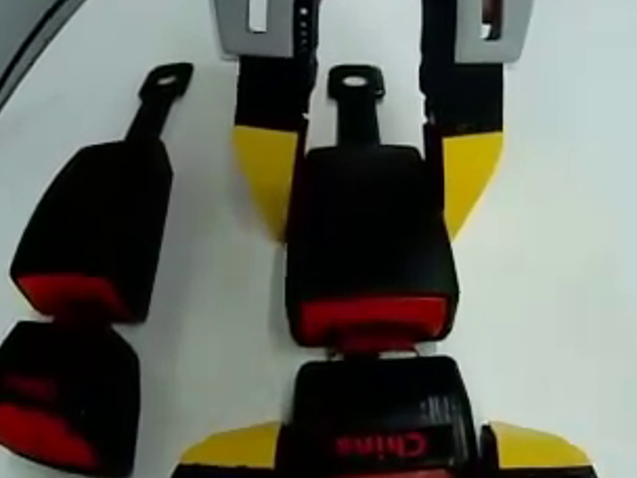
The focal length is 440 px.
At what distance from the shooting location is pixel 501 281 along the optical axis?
161mm

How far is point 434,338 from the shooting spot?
0.13m

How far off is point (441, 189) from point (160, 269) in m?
0.11

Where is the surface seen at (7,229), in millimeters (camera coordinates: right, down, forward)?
(-157, -5, 183)

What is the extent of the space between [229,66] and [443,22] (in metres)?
0.16

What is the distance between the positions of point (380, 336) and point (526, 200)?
103mm

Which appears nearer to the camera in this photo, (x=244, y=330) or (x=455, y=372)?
(x=455, y=372)

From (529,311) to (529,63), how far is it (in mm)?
174

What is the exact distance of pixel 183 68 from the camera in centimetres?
22.9

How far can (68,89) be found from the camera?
9.63 inches

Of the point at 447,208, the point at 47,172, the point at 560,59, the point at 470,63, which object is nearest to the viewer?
the point at 470,63

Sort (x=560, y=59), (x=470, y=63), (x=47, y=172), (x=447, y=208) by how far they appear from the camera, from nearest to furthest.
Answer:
(x=470, y=63), (x=447, y=208), (x=47, y=172), (x=560, y=59)

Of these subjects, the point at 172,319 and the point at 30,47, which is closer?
the point at 172,319

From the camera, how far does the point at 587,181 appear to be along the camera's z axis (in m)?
0.19

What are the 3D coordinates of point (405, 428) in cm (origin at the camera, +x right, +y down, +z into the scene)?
(2.2, 5.0, 10.8)

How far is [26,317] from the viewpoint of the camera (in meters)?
0.16

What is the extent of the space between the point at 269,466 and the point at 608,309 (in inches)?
5.68

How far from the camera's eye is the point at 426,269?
0.13 meters

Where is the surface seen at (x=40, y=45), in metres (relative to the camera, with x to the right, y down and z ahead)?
(-0.231, -0.156, 0.287)

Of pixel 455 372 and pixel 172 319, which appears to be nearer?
pixel 455 372

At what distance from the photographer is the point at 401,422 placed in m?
0.11

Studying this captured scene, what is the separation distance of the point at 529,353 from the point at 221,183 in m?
0.14

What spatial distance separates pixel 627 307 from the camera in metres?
0.15
